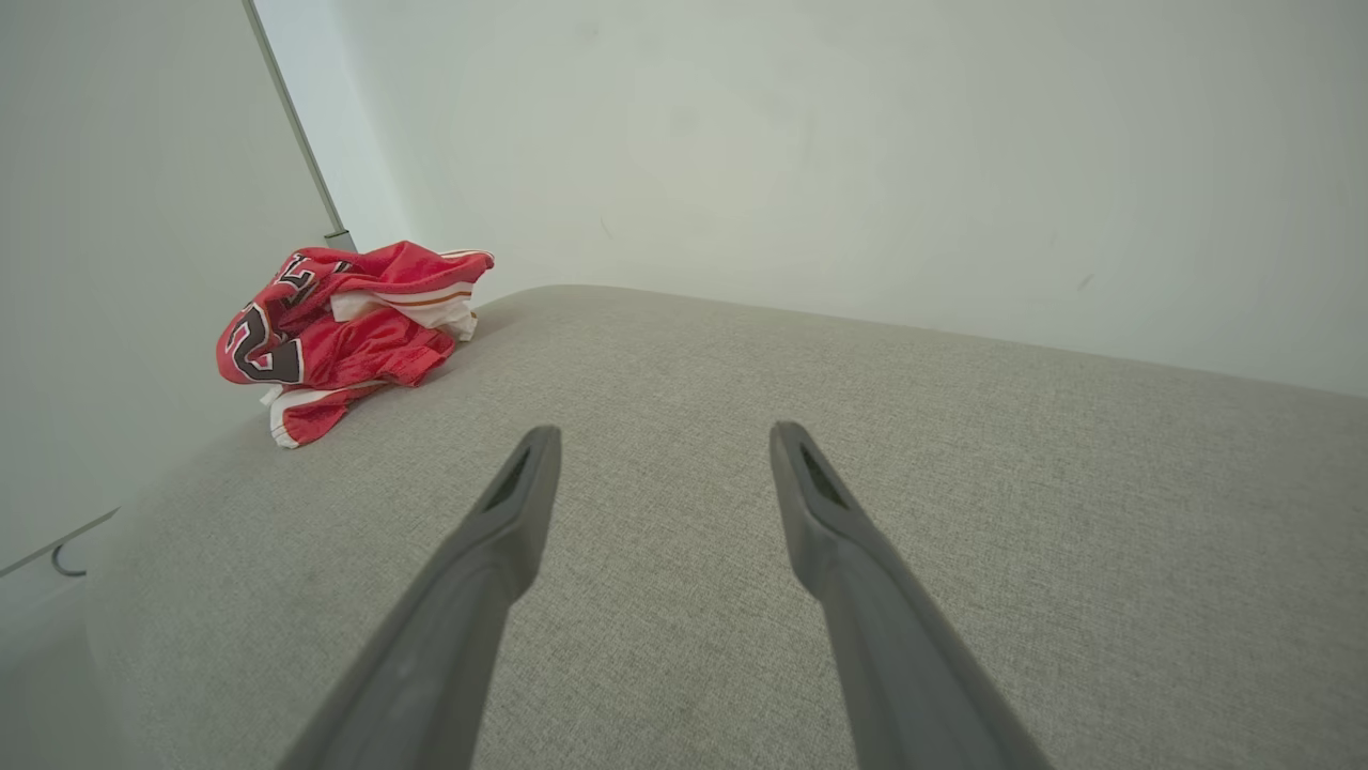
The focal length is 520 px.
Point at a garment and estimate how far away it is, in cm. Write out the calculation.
Pixel: (341, 326)
Edges: (301, 248), (414, 386)
Span in pixels = √((414 − 301)² + (386 − 248)²) = 178 px
Actual span ≈ 14.8 cm
Depth = focal length × actual span / span in pixels = 520 × 14.8 / 178 = 43.2 cm
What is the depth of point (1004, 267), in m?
0.498
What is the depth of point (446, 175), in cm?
91.2
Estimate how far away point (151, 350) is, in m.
0.802
